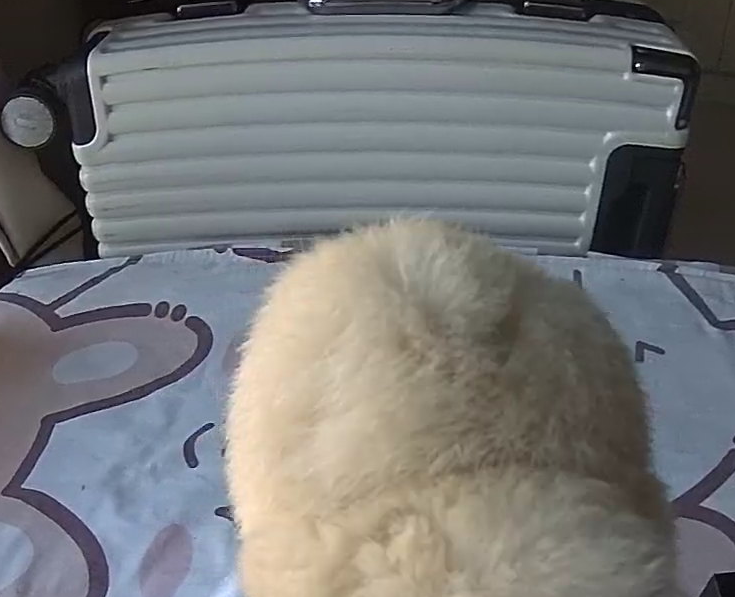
### depth check: point <434, 133> vs point <80, 427>, which is farther
[A] point <80, 427>
[B] point <434, 133>
[B]

### Depth reading at point <135, 119>?
[A] 33.3cm
[B] 54.8cm
[B]

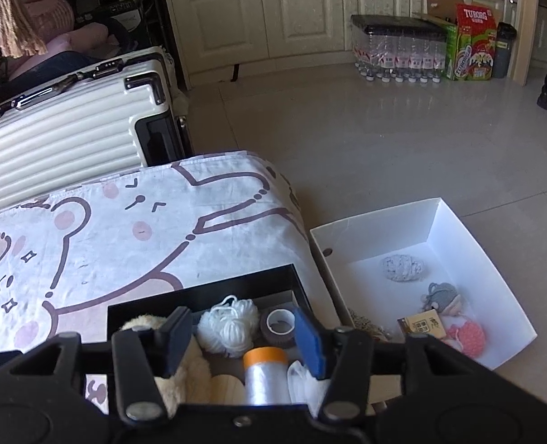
### depth check: point <324, 374> vs point <362, 58>, which is farther
[A] point <324, 374>
[B] point <362, 58>
[B]

### Depth reading at point <428, 43>?
[A] 54.7cm
[B] 112.0cm
[C] 229.4cm
[B]

